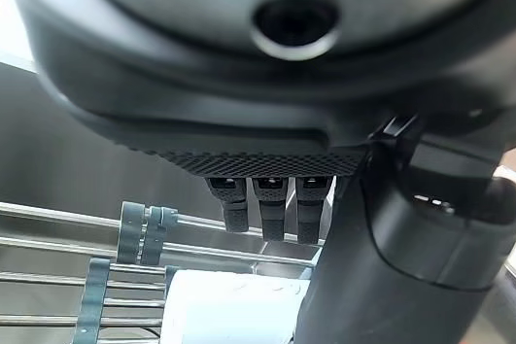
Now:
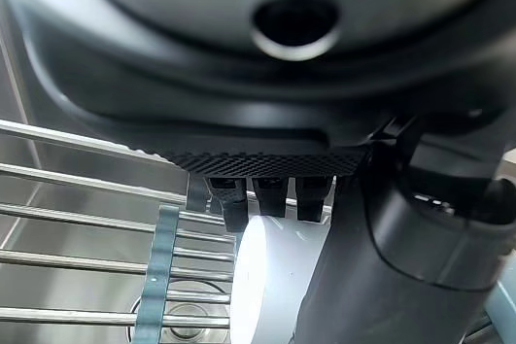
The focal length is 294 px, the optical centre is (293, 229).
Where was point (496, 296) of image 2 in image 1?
hidden
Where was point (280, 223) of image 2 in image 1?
[198, 275]
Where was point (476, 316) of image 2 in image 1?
on the gripper
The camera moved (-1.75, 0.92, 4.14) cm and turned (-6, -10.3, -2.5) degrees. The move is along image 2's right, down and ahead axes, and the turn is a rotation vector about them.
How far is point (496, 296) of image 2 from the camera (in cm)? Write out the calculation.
In image 1: hidden, so can't triangulate
Depth ≈ 16.9 cm
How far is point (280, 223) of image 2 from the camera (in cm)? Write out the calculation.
In image 1: (198, 275)
Lens distortion: small
Corrected for the turn = (198, 275) rotated by (6, 10.3, 2.5) degrees = (253, 240)
Parallax in x = 253 - 280 = -27 px
Pixels from centre = 253 - 293 = -40 px
Depth = (focal length × move right - pixels from centre × move ahead) / parallax = (294 × (-1.75) - (-40) × 4.14) / (-27) = (-514.5 - (-165.6)) / (-27) = -348.9 / (-27) = 12.9 cm
